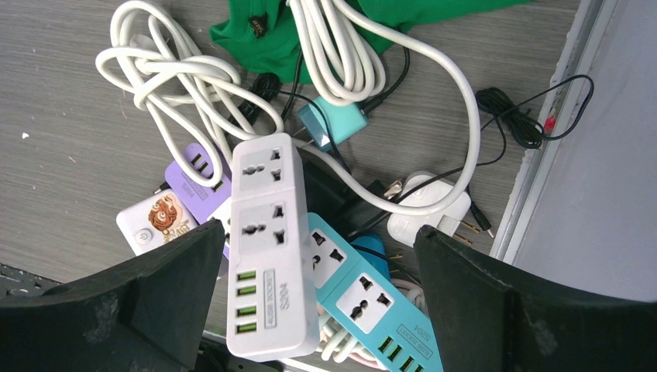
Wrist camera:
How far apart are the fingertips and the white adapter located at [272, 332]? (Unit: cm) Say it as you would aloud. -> eight centimetres
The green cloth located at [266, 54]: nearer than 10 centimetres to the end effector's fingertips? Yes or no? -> no
